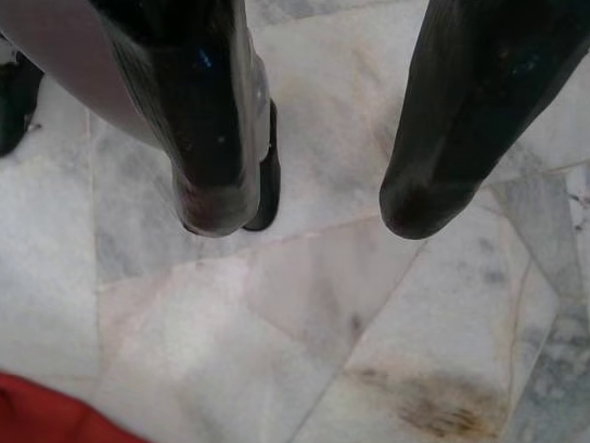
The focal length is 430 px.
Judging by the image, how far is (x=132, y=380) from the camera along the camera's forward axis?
0.58 m

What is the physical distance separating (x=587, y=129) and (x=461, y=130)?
743 millimetres

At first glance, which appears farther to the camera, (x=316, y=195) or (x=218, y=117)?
(x=316, y=195)

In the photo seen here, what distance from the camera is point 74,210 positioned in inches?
22.81

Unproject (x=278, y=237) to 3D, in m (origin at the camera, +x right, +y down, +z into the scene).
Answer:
(-0.024, 0.023, 0.604)

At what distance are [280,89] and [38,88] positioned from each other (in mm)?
338

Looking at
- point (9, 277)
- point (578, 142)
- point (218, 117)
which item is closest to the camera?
point (218, 117)

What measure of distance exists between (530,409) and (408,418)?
7.34 inches

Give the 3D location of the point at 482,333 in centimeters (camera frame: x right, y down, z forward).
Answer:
(27.4, 16.5, 62.8)

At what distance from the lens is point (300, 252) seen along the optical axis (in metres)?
0.61

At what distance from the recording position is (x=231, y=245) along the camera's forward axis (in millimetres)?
598

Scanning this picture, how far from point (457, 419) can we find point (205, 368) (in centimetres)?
37.0

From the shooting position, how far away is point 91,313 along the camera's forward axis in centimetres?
57.6

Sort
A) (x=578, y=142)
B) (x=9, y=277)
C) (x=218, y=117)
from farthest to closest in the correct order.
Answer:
(x=578, y=142) > (x=9, y=277) > (x=218, y=117)

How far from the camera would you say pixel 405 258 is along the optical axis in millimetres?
621

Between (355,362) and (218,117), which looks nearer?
(218,117)

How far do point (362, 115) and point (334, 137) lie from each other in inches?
2.07

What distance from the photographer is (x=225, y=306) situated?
0.59 meters

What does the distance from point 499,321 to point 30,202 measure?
690 millimetres

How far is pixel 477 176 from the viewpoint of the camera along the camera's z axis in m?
0.07

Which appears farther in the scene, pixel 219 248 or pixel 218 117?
pixel 219 248

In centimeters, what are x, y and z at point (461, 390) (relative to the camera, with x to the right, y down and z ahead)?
(24.2, 24.6, 62.1)

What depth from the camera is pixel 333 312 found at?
608 mm
